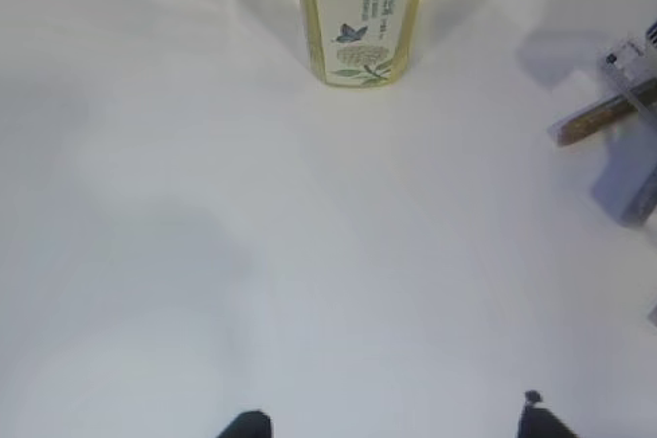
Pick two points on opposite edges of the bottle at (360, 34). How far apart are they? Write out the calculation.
Real size ≈ 5.5 cm
Edge pixels: (308, 34), (411, 34)
Apparent size = 411 − 308 = 103 px
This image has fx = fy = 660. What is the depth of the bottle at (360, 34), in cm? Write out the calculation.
Depth = focal length × real size / apparent size = 660 × 5.5 / 103 = 35.2 cm
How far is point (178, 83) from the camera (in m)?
0.406
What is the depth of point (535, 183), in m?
0.412
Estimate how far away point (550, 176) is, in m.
0.413
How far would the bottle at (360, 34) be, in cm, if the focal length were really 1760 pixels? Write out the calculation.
Depth = focal length × real size / apparent size = 1760 × 5.5 / 103 = 94.0 cm
